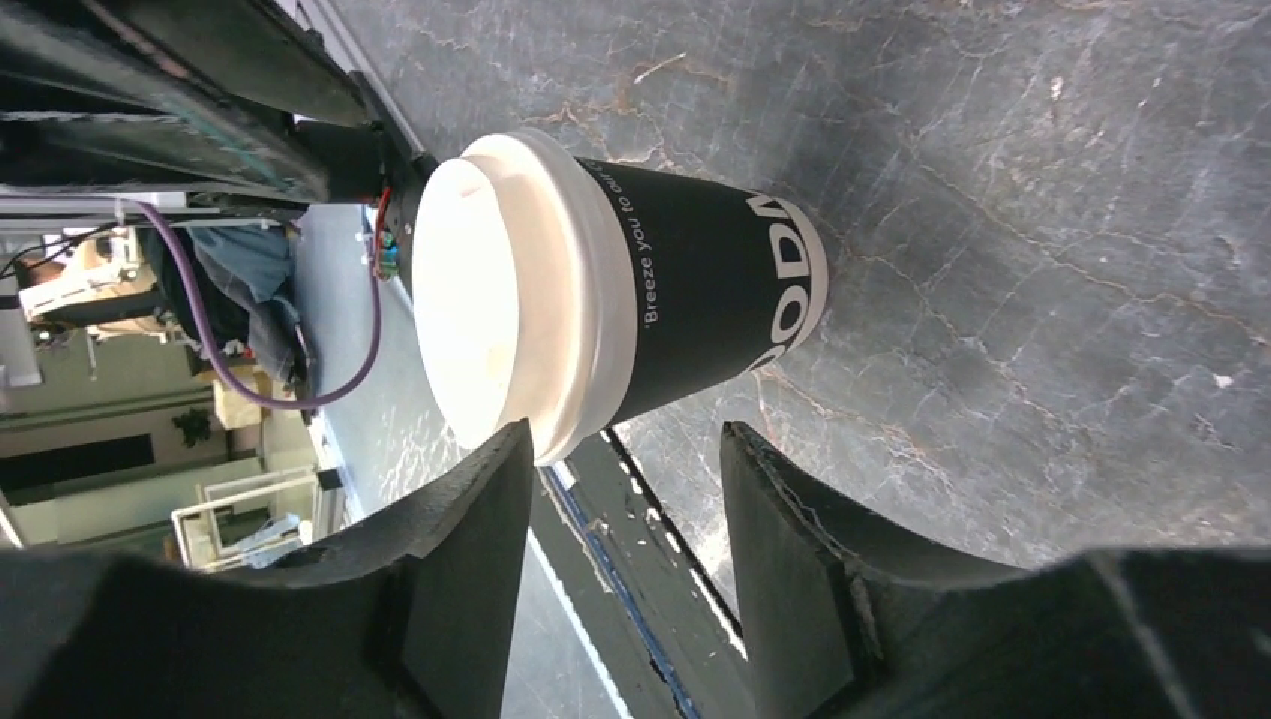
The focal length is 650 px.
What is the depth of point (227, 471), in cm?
483.7
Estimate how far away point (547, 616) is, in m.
0.420
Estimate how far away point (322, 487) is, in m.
0.818
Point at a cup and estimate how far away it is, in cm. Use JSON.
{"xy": [619, 283], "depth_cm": 14.9}
